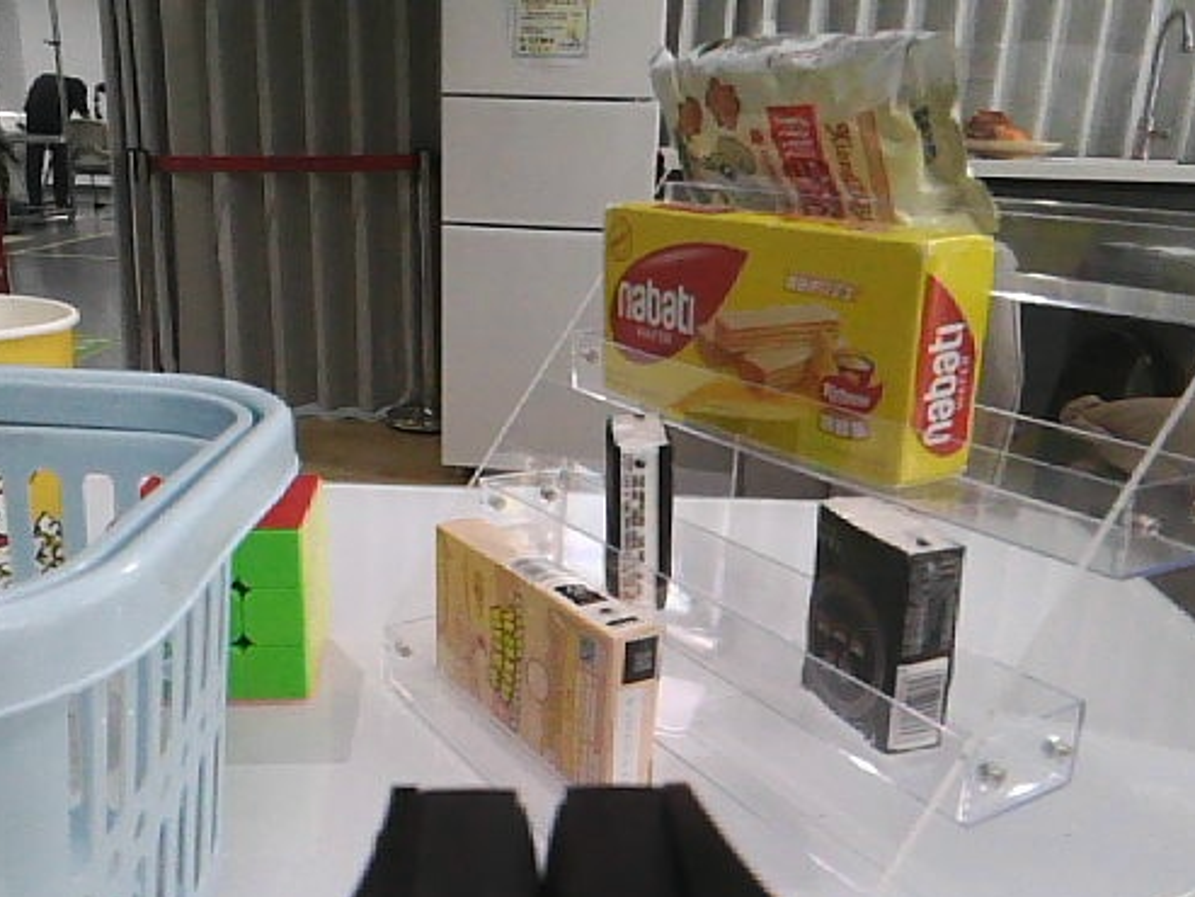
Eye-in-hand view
(1) To grasp the yellow Nabati box at (822, 340), what opening width is needed?
A: 1.0 inches
B: 3.6 inches
C: 1.9 inches
Solution: B
